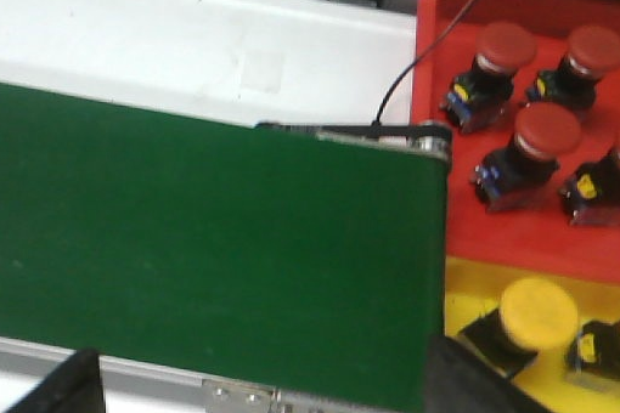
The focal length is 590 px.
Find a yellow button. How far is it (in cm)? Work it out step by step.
Position in the image: (537, 312)
Edge pixels: (502, 323), (574, 302)
Size in pixels = √((574 - 502)² + (323 - 302)²) = 75 px
True size ≈ 3.6 cm
Distance from the camera = focal length · true size / size in pixels = 590 · 3.6 / 75 = 28.3 cm
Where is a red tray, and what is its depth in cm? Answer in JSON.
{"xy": [535, 239], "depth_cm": 39.0}
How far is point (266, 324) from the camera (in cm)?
28.7
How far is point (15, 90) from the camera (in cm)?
34.3
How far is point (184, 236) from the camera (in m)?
0.31
